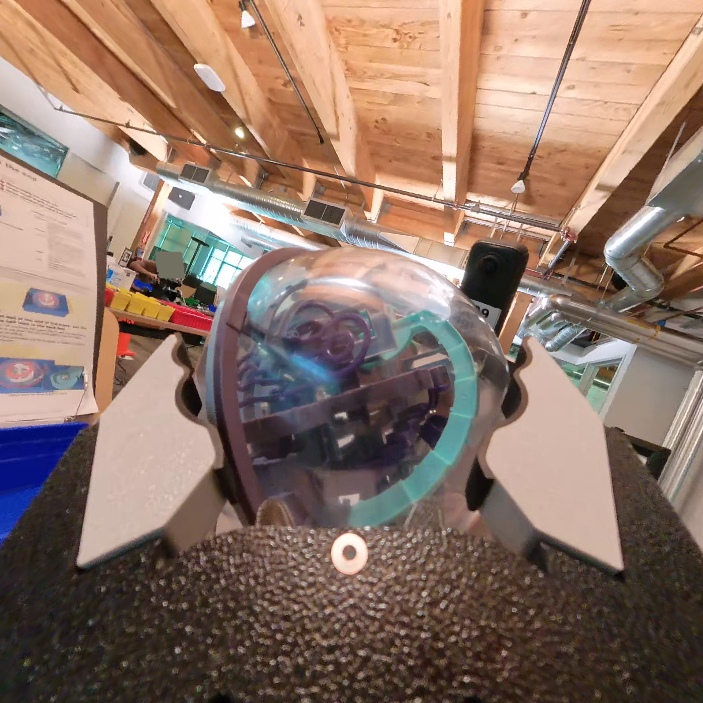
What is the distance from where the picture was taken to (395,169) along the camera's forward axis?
3770mm

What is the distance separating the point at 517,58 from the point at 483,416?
3.027 m

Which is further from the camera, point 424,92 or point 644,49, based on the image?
point 424,92

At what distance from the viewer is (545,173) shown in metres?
2.839

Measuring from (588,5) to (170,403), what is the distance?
2789 mm

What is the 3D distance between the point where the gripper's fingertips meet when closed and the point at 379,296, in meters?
0.029

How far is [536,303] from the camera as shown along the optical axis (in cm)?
388.2

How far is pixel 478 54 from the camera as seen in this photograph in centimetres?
208.7

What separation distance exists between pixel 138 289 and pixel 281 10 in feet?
7.526

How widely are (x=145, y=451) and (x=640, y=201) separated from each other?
13.124 feet

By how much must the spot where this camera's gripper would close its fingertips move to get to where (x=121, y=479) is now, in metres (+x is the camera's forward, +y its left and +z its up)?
(-0.087, 0.051, -0.043)

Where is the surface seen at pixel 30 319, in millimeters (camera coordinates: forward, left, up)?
(483, 525, 52)

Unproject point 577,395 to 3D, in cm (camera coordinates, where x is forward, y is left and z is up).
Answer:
(9.0, -6.9, -1.3)

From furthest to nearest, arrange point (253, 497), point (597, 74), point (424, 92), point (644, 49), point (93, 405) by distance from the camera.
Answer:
1. point (424, 92)
2. point (597, 74)
3. point (644, 49)
4. point (93, 405)
5. point (253, 497)

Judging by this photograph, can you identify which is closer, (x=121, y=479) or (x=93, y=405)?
(x=121, y=479)

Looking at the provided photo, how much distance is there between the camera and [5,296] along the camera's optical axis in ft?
1.502

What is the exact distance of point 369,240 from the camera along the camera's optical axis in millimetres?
4118

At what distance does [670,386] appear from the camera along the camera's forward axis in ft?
10.172

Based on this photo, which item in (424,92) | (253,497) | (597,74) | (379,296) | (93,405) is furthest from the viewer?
(424,92)

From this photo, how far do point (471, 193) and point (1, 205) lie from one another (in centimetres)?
407.1

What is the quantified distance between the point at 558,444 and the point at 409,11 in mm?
3122

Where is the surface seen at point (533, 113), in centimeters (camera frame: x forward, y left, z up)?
(235.9, -145.4, 190.5)

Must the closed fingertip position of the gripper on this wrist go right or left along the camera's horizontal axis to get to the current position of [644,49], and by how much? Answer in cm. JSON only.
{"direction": "right", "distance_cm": 171.7}

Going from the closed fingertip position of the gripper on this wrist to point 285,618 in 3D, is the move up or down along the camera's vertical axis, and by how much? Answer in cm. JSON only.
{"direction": "down", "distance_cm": 5.3}

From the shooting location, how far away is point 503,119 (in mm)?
2515

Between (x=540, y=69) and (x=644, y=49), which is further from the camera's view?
(x=540, y=69)

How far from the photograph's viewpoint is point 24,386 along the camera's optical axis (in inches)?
18.35
